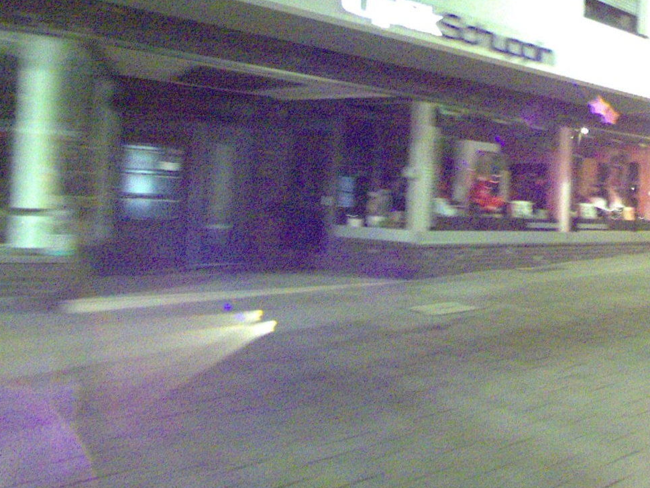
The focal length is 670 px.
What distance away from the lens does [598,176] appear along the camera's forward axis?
42.0ft

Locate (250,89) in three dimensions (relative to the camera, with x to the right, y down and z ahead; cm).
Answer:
(-112, -228, 1034)

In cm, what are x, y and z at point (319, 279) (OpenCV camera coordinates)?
(-5, 44, 883)

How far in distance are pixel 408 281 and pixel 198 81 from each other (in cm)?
402

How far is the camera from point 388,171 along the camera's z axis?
1676 cm

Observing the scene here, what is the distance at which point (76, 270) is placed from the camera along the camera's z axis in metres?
7.21

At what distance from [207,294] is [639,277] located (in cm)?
610

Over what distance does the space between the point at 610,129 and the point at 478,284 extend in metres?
5.06

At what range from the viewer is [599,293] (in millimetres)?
8051

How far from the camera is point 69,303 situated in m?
6.98

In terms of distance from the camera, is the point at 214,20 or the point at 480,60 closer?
the point at 214,20

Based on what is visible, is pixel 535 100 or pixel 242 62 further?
pixel 535 100

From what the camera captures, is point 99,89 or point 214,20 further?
point 99,89

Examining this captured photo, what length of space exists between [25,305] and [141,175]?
315cm

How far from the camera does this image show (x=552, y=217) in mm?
11134

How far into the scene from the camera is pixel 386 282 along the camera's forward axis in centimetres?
897

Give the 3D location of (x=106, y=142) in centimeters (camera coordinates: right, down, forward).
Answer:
(-294, -136, 954)

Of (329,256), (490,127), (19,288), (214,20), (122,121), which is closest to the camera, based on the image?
(19,288)

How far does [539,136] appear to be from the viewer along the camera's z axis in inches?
631

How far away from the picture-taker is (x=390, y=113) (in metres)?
15.9

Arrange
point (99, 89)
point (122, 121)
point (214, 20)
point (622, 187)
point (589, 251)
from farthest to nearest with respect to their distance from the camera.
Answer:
point (622, 187), point (589, 251), point (122, 121), point (99, 89), point (214, 20)

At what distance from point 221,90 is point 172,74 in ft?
3.38

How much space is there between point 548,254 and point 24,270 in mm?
7761
